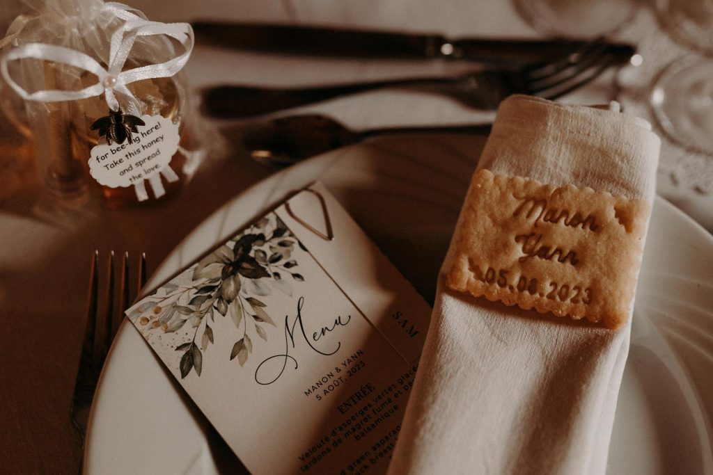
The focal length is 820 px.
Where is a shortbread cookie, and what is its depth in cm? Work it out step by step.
Pixel: (550, 247)
Endpoints: (455, 231), (638, 265)
Apparent size = √((638 − 455)² + (265 − 231)²) = 186 px
Physical size ≈ 6.2 cm
Depth = focal length × physical size ÷ apparent size = 820 × 6.2 ÷ 186 = 27.3 cm
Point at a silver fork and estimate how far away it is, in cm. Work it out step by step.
Pixel: (455, 88)
Endpoints: (202, 106), (630, 56)
Apparent size = √((630 − 202)² + (106 − 56)²) = 431 px
Physical size ≈ 18.5 cm
Depth = focal length × physical size ÷ apparent size = 820 × 18.5 ÷ 431 = 35.2 cm
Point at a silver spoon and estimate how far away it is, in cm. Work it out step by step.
Pixel: (322, 138)
Endpoints: (243, 142), (489, 124)
Apparent size = √((489 − 243)² + (142 − 124)²) = 247 px
Physical size ≈ 10.3 cm
Depth = focal length × physical size ÷ apparent size = 820 × 10.3 ÷ 247 = 34.2 cm
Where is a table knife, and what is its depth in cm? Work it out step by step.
Pixel: (381, 42)
Endpoints: (196, 31), (630, 53)
Apparent size = √((630 − 196)² + (53 − 31)²) = 435 px
Physical size ≈ 19.3 cm
Depth = focal length × physical size ÷ apparent size = 820 × 19.3 ÷ 435 = 36.4 cm
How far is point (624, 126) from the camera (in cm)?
28.3
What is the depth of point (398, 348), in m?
0.290
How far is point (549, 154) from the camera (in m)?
0.284
